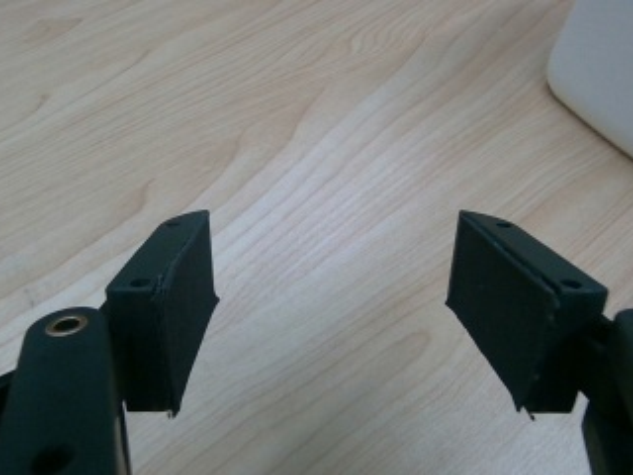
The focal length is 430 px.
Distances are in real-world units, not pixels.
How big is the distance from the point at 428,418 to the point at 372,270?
0.193 feet

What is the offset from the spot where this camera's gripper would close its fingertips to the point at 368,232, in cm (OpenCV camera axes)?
(1.8, -1.0, 7.3)

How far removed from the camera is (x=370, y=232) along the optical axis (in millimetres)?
187

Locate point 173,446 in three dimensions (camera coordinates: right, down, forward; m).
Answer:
(-0.048, 0.069, 0.140)

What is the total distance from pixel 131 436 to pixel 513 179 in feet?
0.629

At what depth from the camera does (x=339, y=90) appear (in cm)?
23.8

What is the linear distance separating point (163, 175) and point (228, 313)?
0.264ft

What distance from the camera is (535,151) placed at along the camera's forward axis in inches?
8.43

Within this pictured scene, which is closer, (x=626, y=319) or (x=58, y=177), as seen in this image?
(x=626, y=319)

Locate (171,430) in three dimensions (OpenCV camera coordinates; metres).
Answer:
(-0.049, 0.065, 0.143)

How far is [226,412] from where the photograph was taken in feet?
0.480

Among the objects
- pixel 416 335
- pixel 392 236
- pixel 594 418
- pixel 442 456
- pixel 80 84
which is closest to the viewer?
pixel 594 418

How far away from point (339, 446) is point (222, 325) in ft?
0.197

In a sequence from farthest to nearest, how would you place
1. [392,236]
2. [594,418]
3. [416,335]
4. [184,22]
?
[184,22], [392,236], [416,335], [594,418]

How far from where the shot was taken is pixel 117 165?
206 millimetres

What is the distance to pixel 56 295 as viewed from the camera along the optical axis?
168 millimetres

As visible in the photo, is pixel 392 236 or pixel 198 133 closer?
pixel 392 236

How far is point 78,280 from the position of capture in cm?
17.2

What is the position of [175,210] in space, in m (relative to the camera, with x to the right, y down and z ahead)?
(-0.064, -0.012, 0.192)

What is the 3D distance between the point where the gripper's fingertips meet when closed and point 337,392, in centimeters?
5.9

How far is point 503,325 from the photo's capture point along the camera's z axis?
8.8 cm

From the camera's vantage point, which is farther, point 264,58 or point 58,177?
point 264,58

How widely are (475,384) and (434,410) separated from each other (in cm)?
1.8

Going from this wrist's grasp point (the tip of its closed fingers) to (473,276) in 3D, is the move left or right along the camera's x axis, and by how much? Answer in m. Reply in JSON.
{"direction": "right", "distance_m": 0.031}

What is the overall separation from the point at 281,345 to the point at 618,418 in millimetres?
111

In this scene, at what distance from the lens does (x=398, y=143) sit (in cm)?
21.6

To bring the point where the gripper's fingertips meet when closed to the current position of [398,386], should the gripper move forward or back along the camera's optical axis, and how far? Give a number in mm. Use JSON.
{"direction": "forward", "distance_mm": 38}
